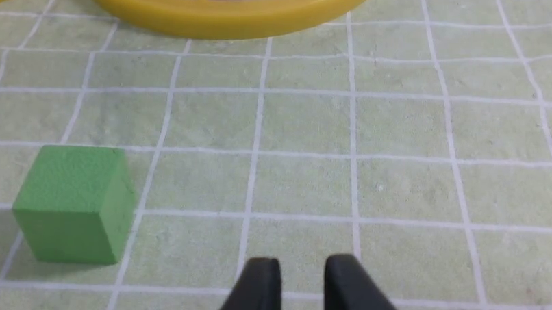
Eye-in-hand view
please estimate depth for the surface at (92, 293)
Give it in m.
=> Approx. 0.255 metres.
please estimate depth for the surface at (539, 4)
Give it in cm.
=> Approx. 41.3 centimetres.
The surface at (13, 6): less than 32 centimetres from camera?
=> No.
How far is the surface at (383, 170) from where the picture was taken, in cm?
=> Approx. 30.3 centimetres.
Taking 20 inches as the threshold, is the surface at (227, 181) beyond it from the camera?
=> No.
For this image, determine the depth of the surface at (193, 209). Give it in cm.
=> Approx. 28.5 centimetres.
